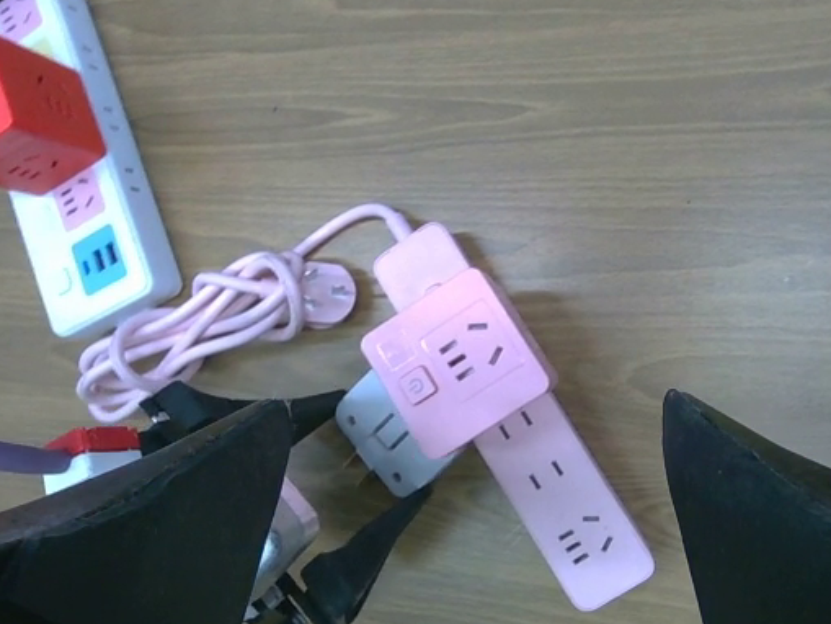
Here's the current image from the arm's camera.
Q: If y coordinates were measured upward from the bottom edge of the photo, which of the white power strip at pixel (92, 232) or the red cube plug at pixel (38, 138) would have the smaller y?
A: The white power strip.
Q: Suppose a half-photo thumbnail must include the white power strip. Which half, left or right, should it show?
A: Left.
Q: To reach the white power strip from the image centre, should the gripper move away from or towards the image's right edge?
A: Away from.
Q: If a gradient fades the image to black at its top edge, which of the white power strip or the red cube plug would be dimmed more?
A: The red cube plug.
